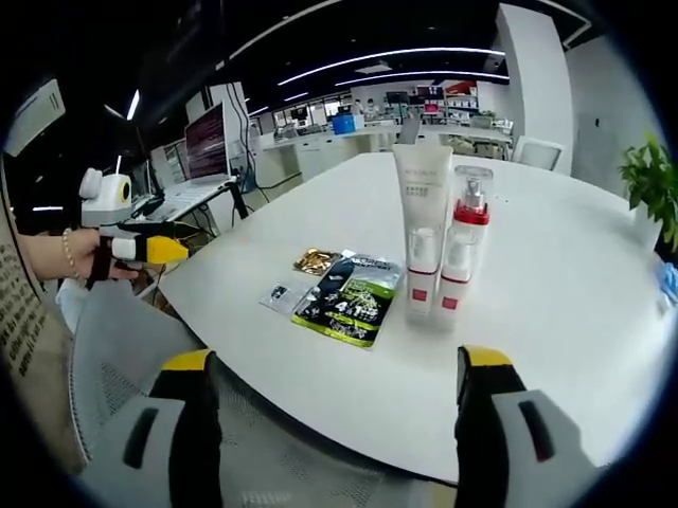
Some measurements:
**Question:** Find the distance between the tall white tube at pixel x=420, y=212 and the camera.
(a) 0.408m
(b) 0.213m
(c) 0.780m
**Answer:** (b) 0.213m

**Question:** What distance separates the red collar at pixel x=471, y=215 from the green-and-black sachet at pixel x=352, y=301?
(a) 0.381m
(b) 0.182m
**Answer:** (b) 0.182m

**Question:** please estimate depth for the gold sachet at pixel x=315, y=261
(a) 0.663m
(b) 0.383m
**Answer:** (b) 0.383m

